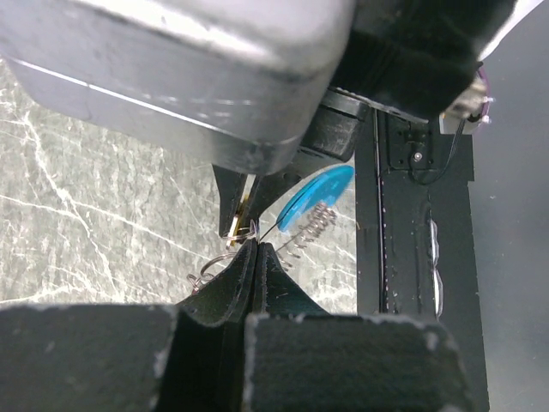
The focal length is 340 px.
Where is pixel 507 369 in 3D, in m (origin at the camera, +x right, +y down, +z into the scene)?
(0.290, 0.200, 0.412)

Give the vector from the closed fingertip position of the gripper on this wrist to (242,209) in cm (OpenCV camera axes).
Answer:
(-0.9, -1.7, 1.5)

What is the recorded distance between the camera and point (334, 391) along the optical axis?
0.029 meters

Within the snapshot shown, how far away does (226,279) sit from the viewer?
9.8 centimetres

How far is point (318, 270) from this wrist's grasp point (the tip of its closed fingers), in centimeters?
31.7

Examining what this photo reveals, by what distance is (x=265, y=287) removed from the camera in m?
0.093

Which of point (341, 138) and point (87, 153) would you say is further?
point (87, 153)

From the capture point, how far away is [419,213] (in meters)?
0.450

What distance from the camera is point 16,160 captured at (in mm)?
515

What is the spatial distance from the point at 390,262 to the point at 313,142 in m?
0.390

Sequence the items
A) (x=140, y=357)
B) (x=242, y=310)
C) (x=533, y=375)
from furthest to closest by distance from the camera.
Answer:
1. (x=533, y=375)
2. (x=242, y=310)
3. (x=140, y=357)

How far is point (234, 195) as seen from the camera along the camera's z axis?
0.508 ft

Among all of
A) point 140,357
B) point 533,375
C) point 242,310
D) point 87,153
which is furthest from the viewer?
point 87,153

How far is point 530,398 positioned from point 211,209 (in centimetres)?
46.7

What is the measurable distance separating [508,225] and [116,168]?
0.554 metres

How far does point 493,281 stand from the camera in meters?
0.429

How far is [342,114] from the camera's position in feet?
0.301

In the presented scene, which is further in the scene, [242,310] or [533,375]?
[533,375]

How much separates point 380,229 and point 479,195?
0.458ft

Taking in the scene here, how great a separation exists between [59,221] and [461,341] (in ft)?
1.898

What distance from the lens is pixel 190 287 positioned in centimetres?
46.2

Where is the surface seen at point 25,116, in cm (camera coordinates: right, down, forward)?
(-39.3, -14.5, 52.6)

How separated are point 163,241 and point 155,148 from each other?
0.455ft

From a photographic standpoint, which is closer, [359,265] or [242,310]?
[242,310]

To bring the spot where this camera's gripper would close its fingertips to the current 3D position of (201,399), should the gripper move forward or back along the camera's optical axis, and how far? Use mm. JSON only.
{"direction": "back", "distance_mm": 97}

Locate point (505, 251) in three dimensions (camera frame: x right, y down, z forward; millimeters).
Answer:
(303, 57, 433)

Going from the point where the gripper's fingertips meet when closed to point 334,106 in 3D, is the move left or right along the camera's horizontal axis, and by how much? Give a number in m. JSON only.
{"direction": "right", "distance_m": 0.022}
